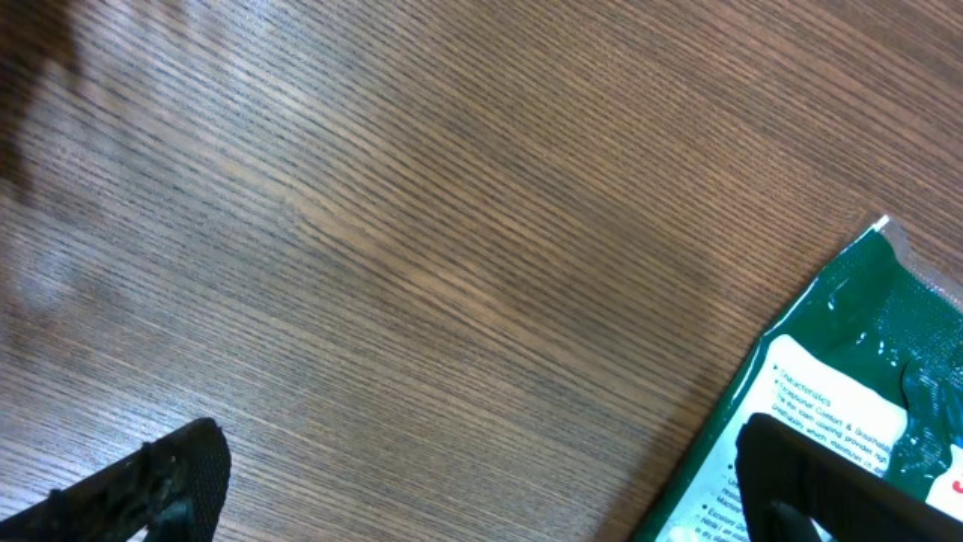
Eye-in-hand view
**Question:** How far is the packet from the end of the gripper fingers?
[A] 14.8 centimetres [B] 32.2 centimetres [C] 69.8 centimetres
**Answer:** [A]

